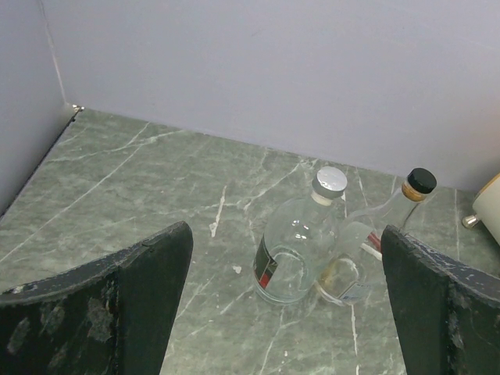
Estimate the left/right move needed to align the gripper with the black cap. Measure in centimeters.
right: 12.8 cm
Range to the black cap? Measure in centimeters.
approximately 34.2 cm
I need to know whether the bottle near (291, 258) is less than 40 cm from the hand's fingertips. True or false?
true
